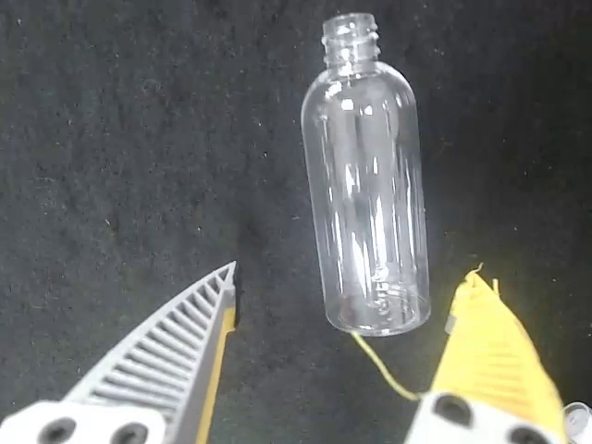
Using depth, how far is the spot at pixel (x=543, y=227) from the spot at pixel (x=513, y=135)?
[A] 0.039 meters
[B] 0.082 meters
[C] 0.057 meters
A
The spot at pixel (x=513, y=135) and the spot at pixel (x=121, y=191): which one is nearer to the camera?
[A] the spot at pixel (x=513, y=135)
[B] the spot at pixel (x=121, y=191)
A
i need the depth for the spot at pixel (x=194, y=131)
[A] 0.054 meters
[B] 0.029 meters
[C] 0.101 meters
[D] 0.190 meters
D
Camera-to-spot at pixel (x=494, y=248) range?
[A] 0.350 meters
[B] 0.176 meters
B
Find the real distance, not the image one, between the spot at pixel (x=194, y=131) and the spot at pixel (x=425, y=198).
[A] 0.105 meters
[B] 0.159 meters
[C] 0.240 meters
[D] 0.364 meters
A
